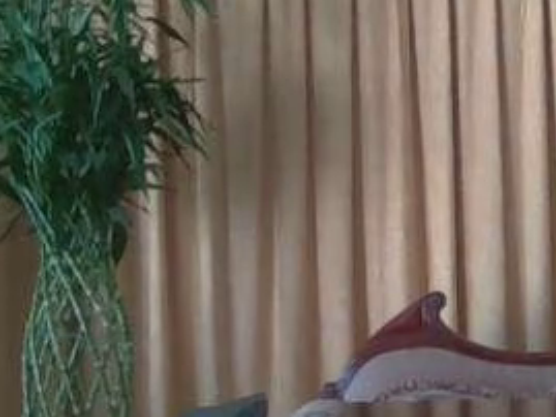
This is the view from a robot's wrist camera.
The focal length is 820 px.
- Tell me the distance from the camera to the spot at [156, 351]. I need it in m.
= 3.06
- How far is the spot at [79, 399] from me, looking through this camera? I need it in m.
= 2.39
- Depth reading at the spot at [118, 370]? I need it in m.
= 2.44
- distance from camera to the spot at [404, 5]? I need it in m.
= 2.95
